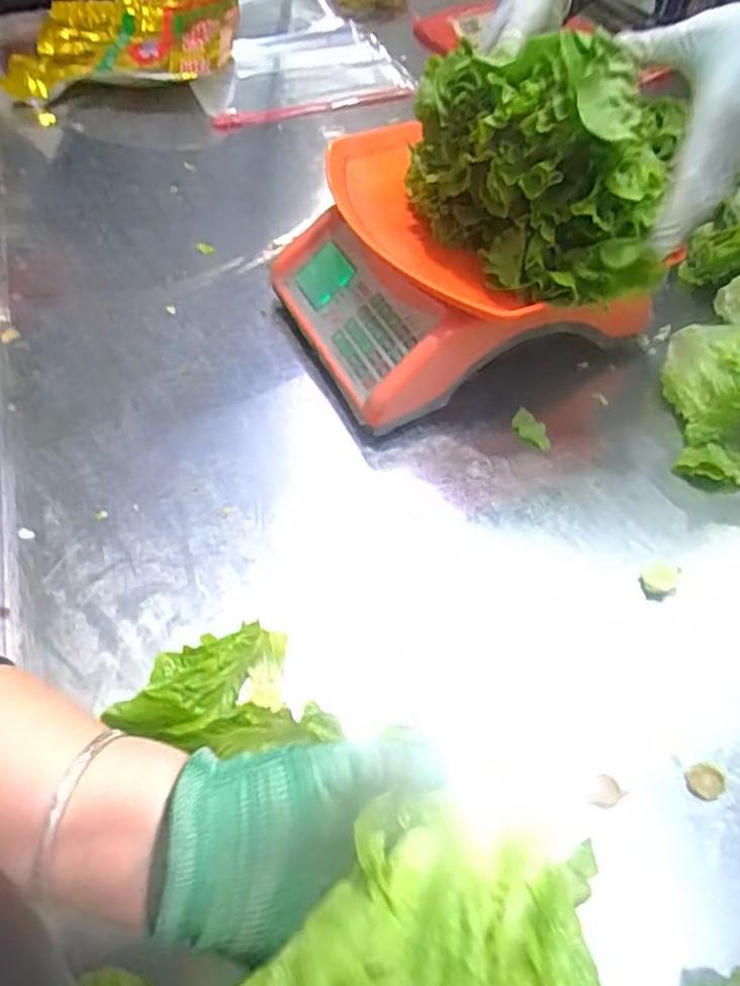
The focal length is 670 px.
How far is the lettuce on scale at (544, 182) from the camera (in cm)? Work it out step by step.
Edges: (408, 168), (672, 168)
Actual size ≈ 18.7 cm
Size in pixels = 672 - 408 = 264 px
Depth = focal length · actual size / size in pixels = 670 · 18.7 / 264 = 47.5 cm
